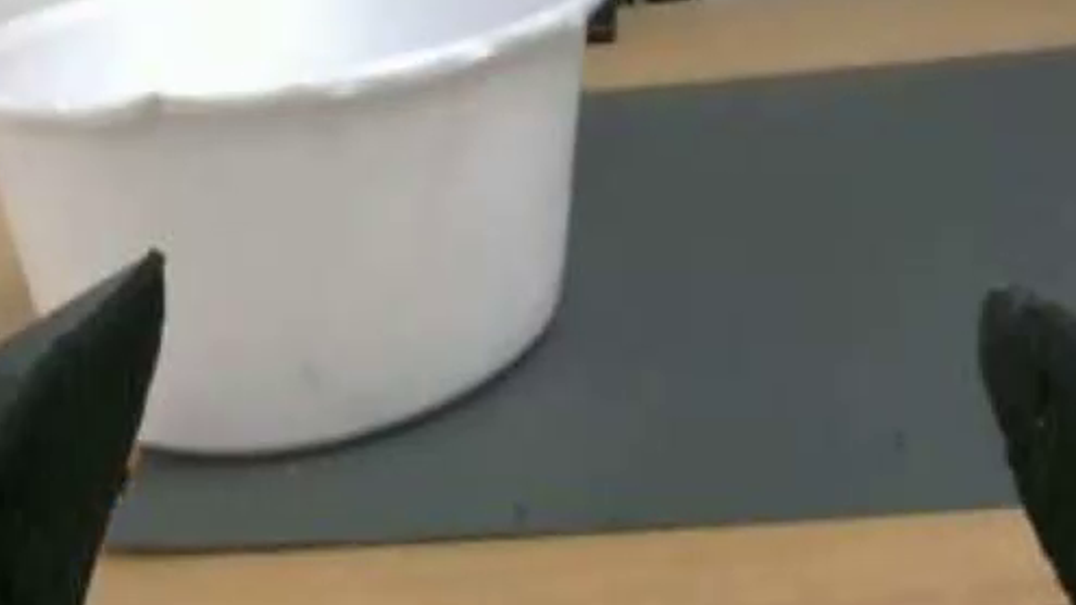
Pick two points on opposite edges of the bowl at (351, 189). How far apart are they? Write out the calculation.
True size ≈ 18.2 cm
Opposite edges: (18, 256), (574, 145)
Apparent size = √((574 − 18)² + (256 − 145)²) = 567 px
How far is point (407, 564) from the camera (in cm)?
29.5
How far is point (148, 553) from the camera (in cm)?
31.3
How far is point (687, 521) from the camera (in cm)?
29.5
